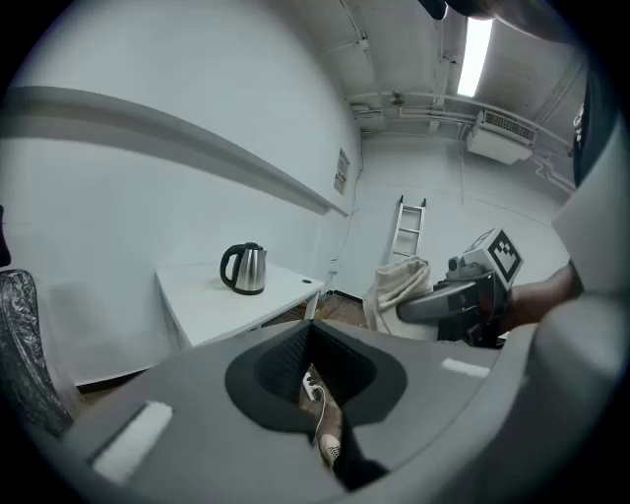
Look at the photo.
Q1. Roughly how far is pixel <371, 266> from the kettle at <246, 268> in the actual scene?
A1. 85.9 inches

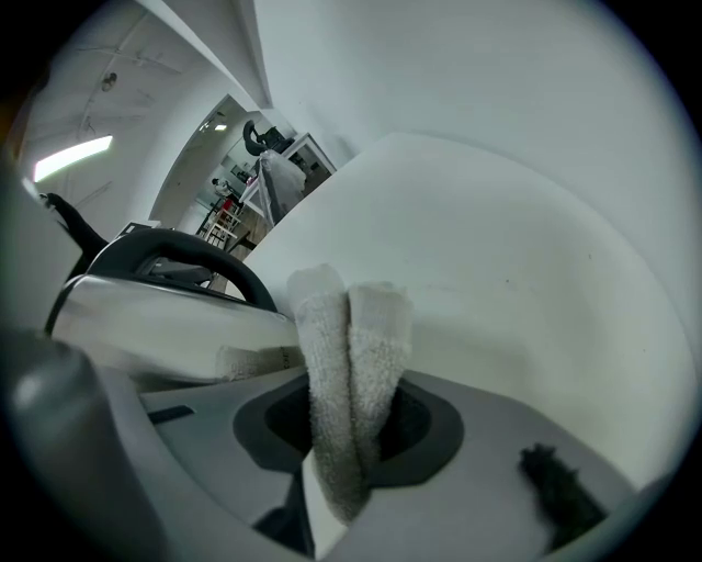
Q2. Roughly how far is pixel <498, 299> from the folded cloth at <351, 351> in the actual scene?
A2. 4.8 inches

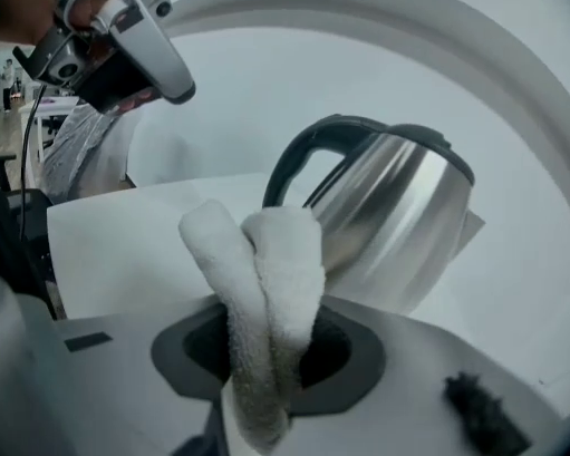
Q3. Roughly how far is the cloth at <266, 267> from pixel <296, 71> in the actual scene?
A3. 25.0 inches

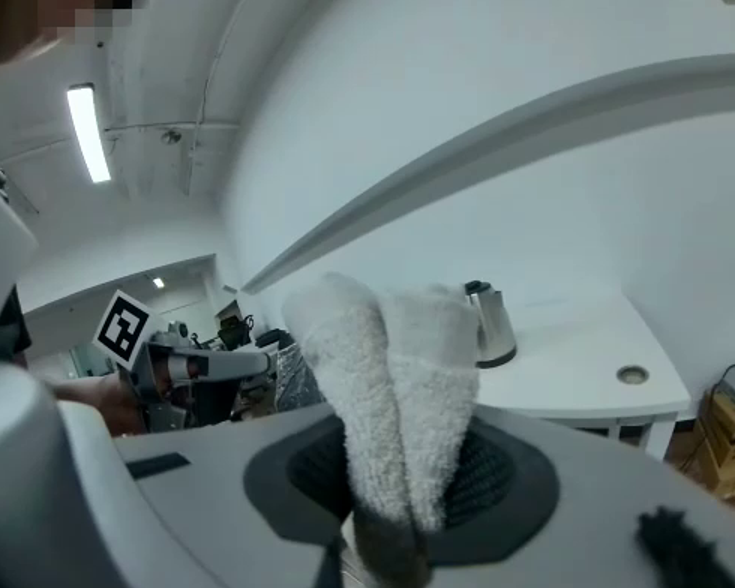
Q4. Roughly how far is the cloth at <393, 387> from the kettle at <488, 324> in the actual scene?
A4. 20.6 inches

